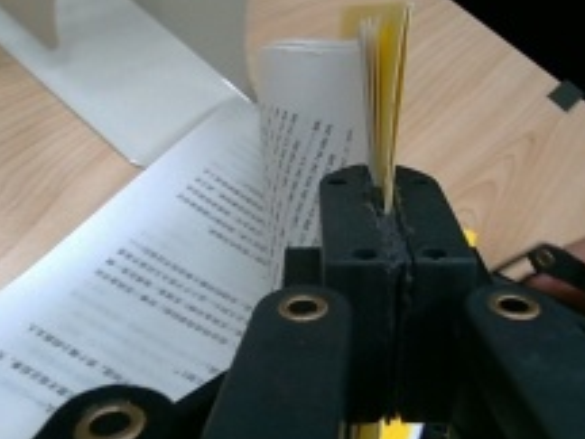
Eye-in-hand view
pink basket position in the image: no pink basket in view
